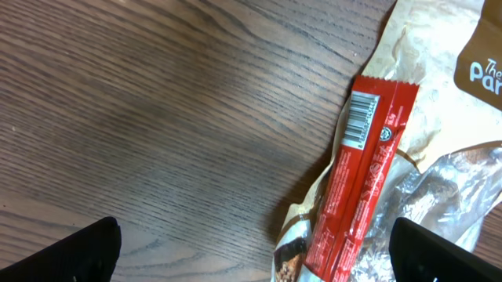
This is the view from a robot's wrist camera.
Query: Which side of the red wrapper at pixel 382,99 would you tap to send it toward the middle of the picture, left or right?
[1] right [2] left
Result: [1] right
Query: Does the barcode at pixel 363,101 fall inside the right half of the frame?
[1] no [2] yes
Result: [2] yes
